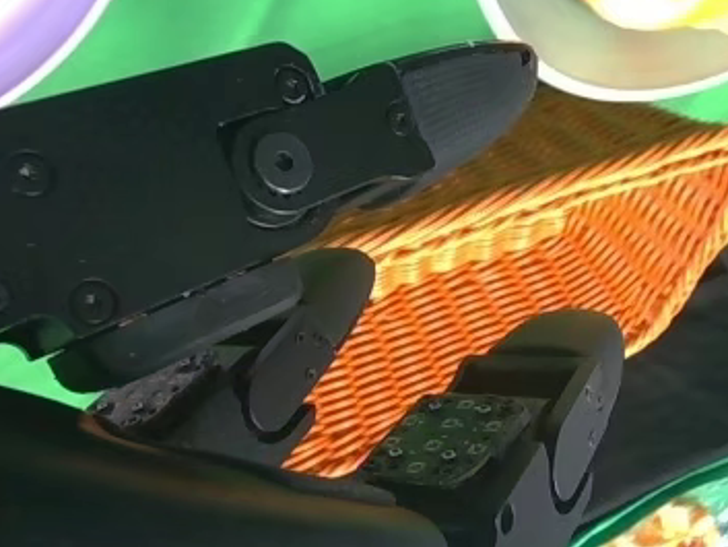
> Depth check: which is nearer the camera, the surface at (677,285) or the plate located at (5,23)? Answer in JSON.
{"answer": "plate located at (5,23)"}
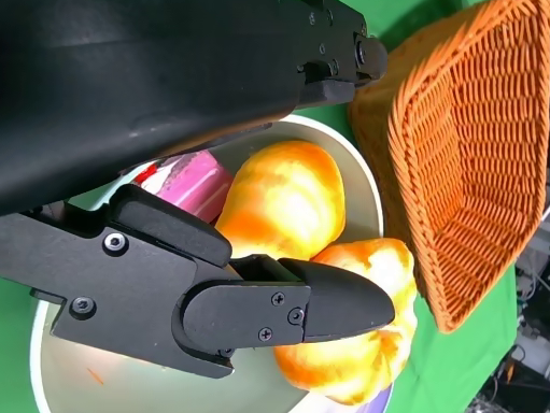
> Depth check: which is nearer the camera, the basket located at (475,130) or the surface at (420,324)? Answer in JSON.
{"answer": "basket located at (475,130)"}
